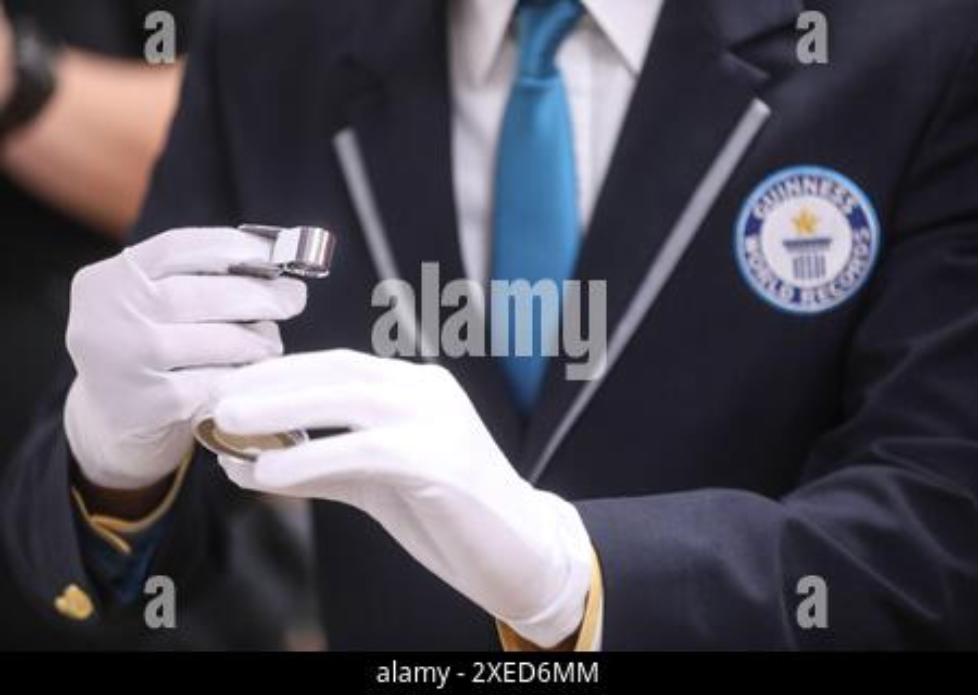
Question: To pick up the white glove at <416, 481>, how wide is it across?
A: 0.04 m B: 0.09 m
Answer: B

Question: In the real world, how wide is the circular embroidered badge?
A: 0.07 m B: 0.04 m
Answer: A

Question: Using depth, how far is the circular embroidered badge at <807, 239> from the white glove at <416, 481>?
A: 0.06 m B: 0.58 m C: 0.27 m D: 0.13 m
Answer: C

